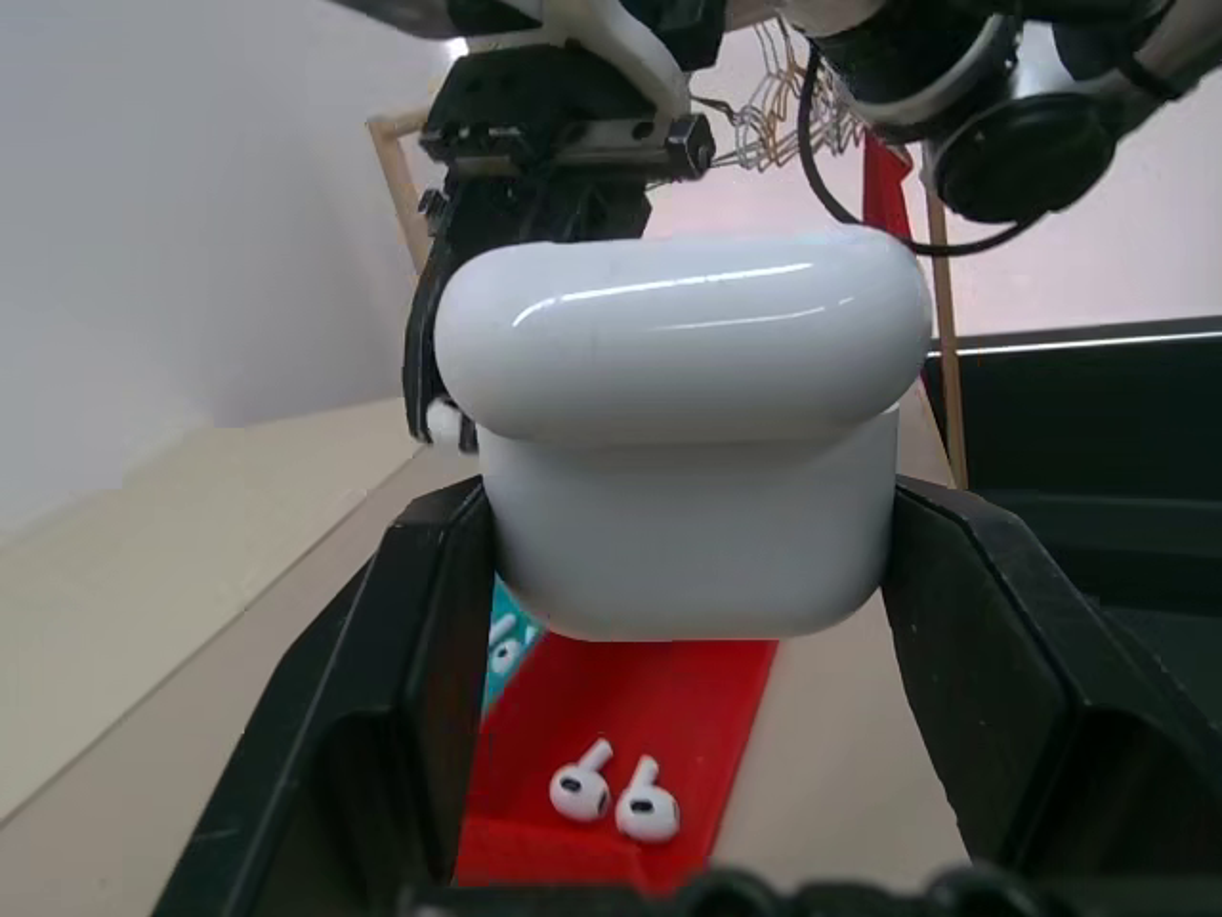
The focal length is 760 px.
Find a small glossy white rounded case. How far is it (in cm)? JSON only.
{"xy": [680, 400], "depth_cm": 7.6}
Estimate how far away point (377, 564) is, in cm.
7.4
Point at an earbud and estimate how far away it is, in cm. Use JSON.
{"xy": [579, 791], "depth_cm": 22.4}
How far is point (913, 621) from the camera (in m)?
0.085
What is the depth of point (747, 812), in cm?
21.6
